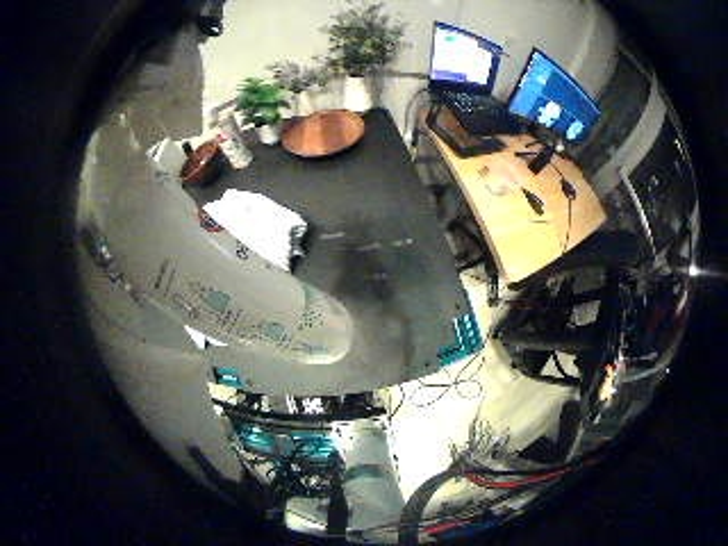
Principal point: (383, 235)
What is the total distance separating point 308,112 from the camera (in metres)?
0.51

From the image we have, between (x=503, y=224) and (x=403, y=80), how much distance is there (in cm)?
67.5

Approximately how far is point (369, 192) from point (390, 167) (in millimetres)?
109

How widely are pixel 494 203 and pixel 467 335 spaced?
1.237ft

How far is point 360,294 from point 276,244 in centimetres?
18.8

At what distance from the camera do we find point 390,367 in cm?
25.9

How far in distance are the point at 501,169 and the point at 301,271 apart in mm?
606

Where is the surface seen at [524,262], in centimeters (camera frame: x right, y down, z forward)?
(37.9, 9.0, 38.7)

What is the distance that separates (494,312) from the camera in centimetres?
104.3

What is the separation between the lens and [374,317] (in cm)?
29.9

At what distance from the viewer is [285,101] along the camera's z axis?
1.242ft

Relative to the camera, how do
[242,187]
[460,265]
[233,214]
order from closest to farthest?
[233,214] < [242,187] < [460,265]

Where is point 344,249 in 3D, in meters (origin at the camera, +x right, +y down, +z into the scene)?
(-0.089, 0.040, 0.353)

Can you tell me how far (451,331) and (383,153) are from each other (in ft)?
1.63

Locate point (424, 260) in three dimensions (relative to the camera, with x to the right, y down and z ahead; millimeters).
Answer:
(80, 65, 358)

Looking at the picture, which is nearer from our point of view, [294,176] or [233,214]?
[233,214]

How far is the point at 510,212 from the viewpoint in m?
0.46

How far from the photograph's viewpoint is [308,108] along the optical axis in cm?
49.9

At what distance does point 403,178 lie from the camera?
0.46 meters

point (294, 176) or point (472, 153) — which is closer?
point (294, 176)

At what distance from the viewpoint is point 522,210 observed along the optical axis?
47.1cm

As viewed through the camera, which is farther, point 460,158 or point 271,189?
point 460,158

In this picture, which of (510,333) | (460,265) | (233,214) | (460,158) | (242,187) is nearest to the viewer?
(233,214)
